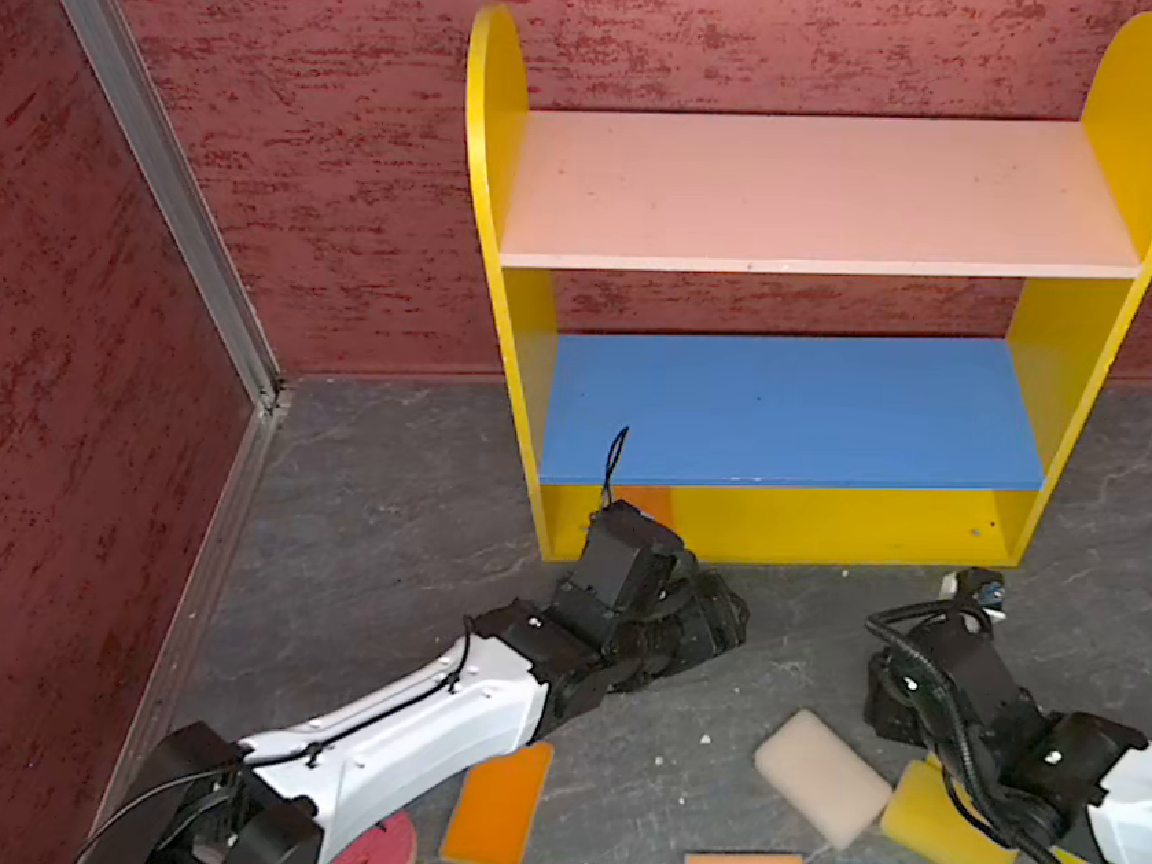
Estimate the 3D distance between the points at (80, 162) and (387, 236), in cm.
29.7
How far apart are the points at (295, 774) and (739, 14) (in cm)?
74.7
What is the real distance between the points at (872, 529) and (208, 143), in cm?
80.6
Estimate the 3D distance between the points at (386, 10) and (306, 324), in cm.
42.7
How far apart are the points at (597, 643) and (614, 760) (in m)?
0.30
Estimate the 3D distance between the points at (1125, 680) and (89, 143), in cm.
111.5
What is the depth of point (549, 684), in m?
0.61
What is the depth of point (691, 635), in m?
0.78
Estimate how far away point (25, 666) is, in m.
0.83
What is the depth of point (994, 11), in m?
0.91
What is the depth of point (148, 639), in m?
1.03
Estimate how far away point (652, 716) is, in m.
0.95
